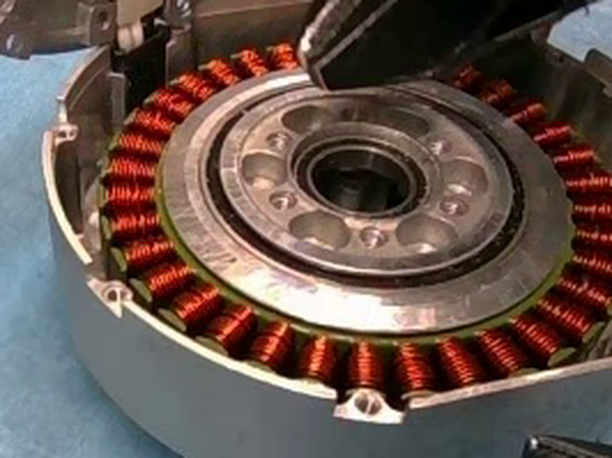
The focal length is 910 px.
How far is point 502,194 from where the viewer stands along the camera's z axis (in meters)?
0.14

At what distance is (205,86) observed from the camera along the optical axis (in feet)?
0.50

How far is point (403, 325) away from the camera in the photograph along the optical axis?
0.392 feet

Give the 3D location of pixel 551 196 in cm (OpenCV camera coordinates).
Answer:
(3.5, -0.4, 14.1)

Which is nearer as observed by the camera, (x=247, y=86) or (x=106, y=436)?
(x=106, y=436)

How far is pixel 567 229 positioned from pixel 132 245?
0.06 m

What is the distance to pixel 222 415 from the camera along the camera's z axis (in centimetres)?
10.8

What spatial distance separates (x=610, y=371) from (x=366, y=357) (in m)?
0.03

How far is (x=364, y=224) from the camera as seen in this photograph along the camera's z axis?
0.13 meters

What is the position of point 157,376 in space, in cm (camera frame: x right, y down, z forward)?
(-1.8, 1.8, 11.0)

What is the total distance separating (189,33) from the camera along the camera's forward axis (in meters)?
0.16

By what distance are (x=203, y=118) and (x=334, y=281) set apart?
39mm

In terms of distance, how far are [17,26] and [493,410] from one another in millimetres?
83

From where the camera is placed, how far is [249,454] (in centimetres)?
11.1

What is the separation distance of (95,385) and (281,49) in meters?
0.07

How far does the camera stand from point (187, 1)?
154 millimetres

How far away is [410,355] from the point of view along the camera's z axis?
0.12 metres

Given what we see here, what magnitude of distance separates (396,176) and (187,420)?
53 mm

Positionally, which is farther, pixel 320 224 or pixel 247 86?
pixel 247 86

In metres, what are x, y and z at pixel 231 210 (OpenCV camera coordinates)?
(-0.011, -0.002, 0.131)
